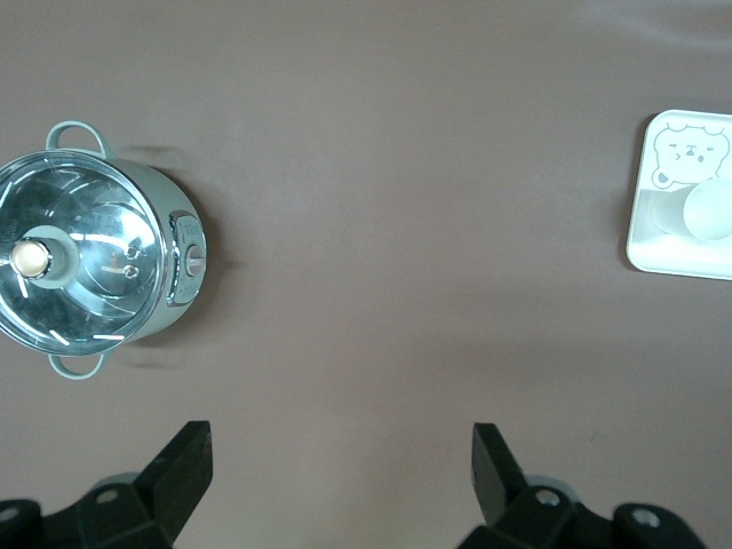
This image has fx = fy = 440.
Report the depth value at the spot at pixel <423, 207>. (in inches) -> 24.7 inches
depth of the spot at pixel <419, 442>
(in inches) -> 26.2 inches
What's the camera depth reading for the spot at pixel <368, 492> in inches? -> 26.7 inches
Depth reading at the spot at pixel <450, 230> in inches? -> 24.8 inches
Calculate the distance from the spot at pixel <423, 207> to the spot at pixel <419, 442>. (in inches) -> 13.7 inches
